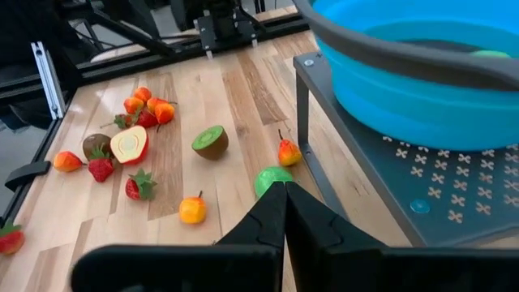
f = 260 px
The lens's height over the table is 274 millimeters.
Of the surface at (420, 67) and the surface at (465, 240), the surface at (420, 67) is higher.
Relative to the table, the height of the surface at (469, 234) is 140 millimeters.
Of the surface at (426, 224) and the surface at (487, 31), the surface at (487, 31) is higher.
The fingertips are 182 millimeters off the table.
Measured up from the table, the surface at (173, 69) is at 0 millimeters.
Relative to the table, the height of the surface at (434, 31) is 157 millimeters.
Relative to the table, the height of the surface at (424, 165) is 140 millimeters.
